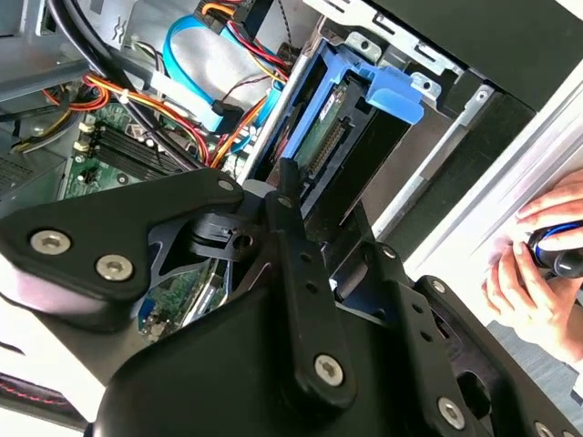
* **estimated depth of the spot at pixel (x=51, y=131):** 32.6 cm
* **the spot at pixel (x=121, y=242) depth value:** 7.3 cm
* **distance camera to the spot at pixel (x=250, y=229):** 11.4 cm
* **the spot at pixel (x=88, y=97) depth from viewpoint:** 30.0 cm
